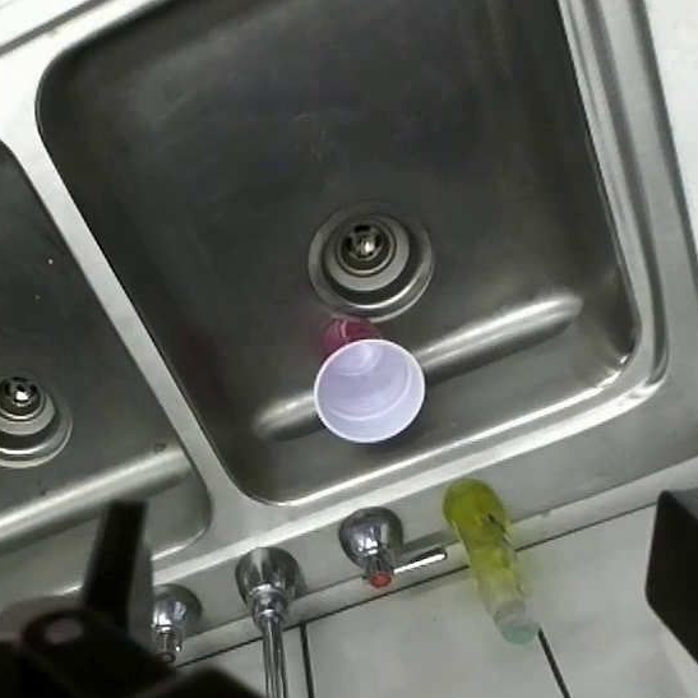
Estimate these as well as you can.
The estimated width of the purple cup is 94 mm.
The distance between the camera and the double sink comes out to 687 mm.
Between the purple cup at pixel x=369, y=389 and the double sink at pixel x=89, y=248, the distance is 268 mm.
